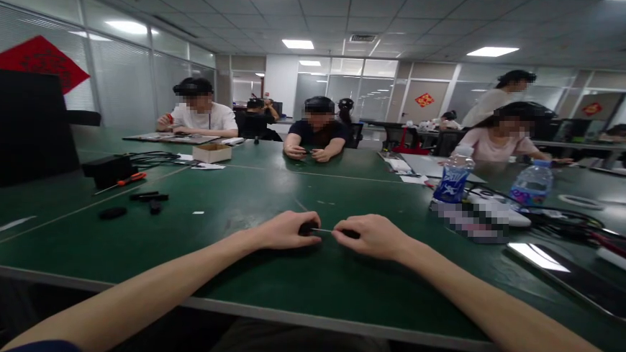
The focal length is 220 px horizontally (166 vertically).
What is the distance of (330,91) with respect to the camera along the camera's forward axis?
17.823 ft

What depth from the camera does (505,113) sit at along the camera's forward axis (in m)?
1.350

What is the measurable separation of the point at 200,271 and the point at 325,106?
3.870 feet

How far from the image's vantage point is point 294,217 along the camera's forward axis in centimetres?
40.6

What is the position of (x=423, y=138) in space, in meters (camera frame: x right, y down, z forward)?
(1.949, -0.892, 3.954)

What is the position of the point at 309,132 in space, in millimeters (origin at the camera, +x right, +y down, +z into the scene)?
(-27, -376, 1396)

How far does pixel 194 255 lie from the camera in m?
0.322

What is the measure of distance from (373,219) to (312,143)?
3.754 feet

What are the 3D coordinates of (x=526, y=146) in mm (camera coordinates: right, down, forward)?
(1458, -278, 1557)

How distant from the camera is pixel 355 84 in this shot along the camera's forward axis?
5295mm

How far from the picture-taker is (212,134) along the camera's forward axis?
1.426 metres

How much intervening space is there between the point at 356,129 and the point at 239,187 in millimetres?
2264

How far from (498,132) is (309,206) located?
1.500 m

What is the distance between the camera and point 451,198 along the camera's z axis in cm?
65.5

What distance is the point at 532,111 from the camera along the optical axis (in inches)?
48.04

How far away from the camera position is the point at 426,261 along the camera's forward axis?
33.6 cm
